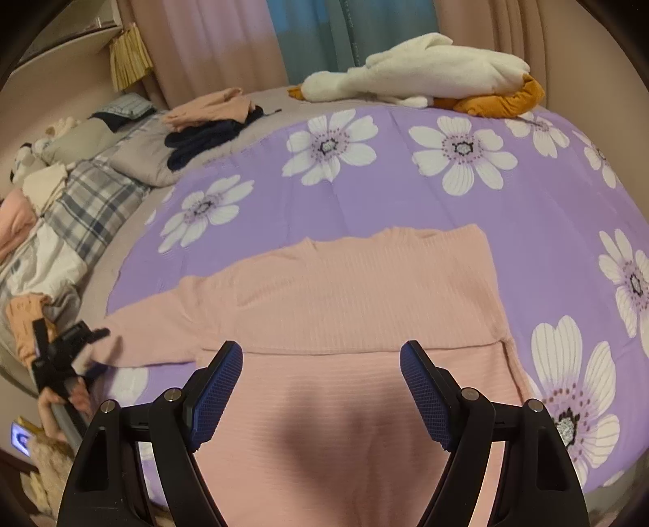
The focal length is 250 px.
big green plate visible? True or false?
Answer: False.
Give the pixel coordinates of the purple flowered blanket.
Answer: [365, 195]
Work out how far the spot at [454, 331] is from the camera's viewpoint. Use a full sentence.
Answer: In camera coordinates, the spot at [454, 331] has a depth of 0.227 m.
